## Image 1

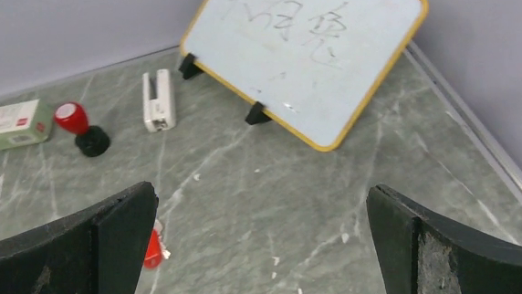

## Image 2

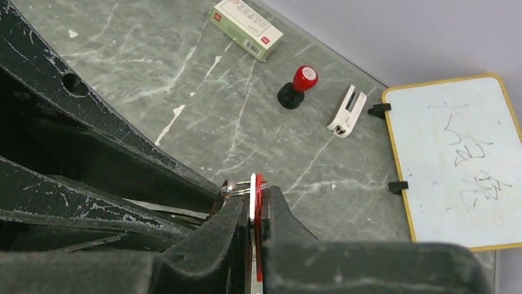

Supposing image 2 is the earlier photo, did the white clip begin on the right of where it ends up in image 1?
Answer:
yes
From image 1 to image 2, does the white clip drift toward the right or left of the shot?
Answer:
right
